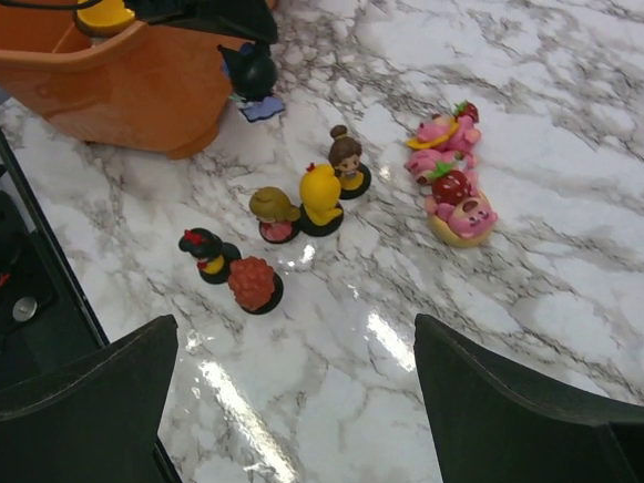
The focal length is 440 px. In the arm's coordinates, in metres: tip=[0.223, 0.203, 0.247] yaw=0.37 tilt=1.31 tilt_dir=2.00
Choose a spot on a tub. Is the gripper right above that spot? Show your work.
Tub: pixel (120, 89)
Spot straight below the gripper: (366, 408)
Gap right in the picture ~ -0.192 m
Gap up in the picture ~ 0.270 m
Picture right, in the arm's axes = (cos(yaw), sin(yaw)) = (cos(0.37), sin(0.37)) = (0.932, 0.362)
Picture up, in the arm's axes = (-sin(yaw), cos(yaw)) = (-0.362, 0.932)
Move = gap right * picture right + gap up * picture up = -0.192 * (0.932, 0.362) + 0.270 * (-0.362, 0.932) = (-0.277, 0.182) m
Goal = tip + move = (0.223, 0.203) + (-0.277, 0.182) = (-0.054, 0.385) m
Length of the move = sqrt((-0.277)**2 + 0.182**2) = 0.331 m
Lined up (within 0.02 m)? 0.331 >= 0.02, so no
